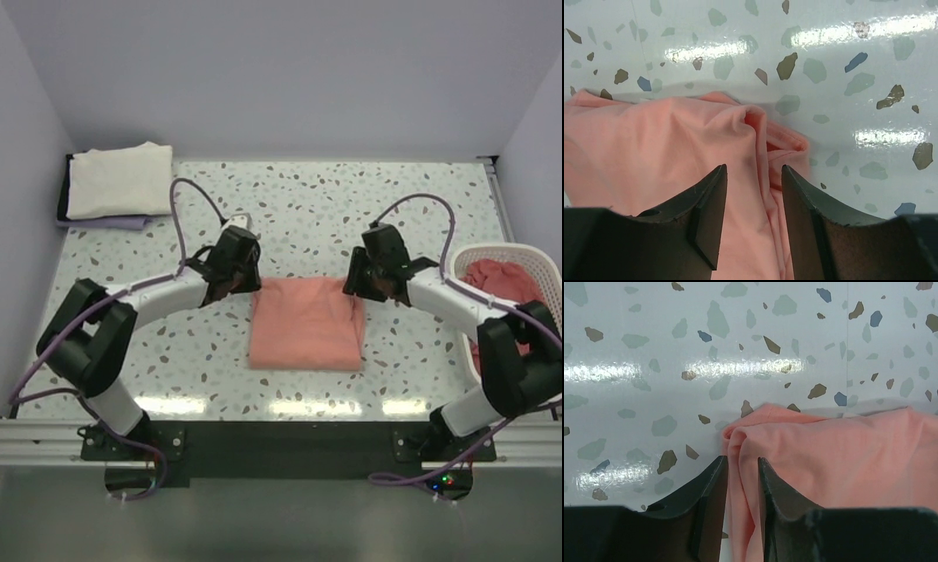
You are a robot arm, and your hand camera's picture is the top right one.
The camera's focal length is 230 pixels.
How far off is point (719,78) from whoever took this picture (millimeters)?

182 millimeters from the camera.

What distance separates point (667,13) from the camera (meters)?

Estimated at 0.177 meters.

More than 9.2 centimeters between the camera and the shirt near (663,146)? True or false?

true

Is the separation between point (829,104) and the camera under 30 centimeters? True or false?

true

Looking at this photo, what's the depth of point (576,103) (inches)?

8.8 inches from the camera.

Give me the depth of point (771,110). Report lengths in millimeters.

Around 179 millimeters.

